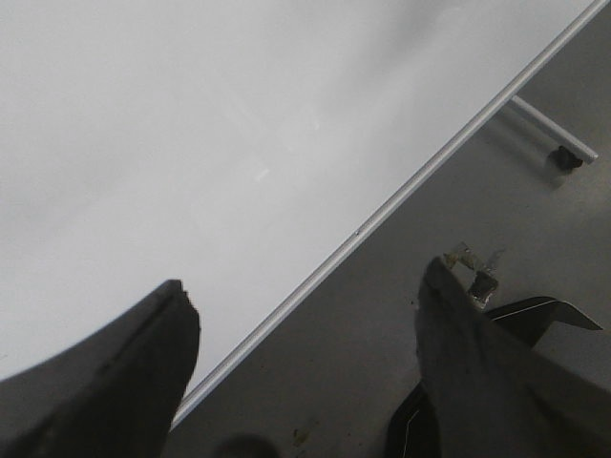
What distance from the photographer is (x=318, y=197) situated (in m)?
0.424

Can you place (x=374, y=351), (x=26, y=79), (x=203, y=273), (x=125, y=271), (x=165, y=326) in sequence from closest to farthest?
(x=165, y=326), (x=26, y=79), (x=125, y=271), (x=203, y=273), (x=374, y=351)

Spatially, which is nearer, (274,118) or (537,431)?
(537,431)

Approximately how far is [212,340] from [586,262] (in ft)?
3.350

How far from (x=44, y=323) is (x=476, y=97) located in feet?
1.435

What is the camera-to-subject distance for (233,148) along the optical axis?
357 mm

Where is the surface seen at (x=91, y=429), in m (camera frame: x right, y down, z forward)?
(-0.032, 0.033, 0.070)

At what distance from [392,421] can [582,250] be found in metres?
0.604

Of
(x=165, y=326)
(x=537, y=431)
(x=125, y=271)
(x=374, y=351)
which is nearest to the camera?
(x=537, y=431)

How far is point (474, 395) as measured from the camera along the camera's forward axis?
87 millimetres

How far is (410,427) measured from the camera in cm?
93.7

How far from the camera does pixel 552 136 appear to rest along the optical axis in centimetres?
115.9

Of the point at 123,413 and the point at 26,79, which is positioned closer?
the point at 123,413

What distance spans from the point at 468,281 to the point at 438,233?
134 mm

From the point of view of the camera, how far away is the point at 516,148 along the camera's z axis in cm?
122.8

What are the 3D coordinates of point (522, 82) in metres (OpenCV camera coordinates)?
(0.235, -0.136, 0.512)

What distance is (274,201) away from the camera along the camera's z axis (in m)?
0.399

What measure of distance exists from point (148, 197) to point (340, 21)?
19.7 centimetres

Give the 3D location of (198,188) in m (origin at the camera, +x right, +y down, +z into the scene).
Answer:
(-0.082, -0.015, 0.354)

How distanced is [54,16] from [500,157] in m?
1.157

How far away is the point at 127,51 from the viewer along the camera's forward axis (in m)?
0.291

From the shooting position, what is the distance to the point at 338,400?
3.491 feet

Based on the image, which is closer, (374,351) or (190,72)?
(190,72)
